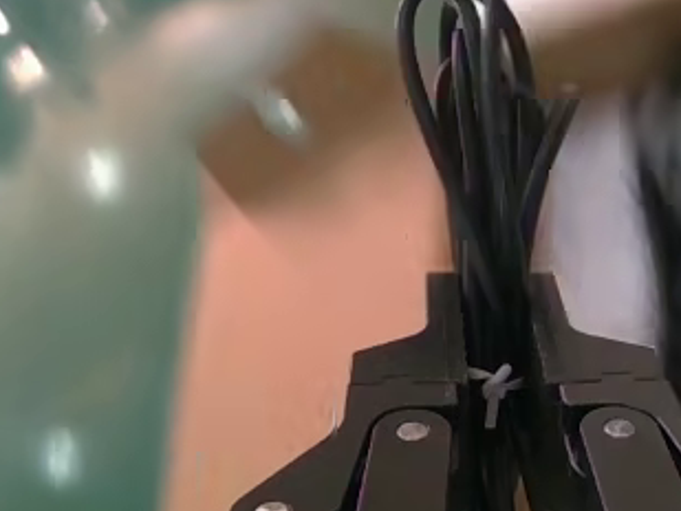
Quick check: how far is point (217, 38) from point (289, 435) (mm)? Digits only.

1783

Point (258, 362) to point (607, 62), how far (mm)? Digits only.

200

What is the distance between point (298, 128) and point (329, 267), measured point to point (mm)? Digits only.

66

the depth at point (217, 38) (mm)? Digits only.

2080

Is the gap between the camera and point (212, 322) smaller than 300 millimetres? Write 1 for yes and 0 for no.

0

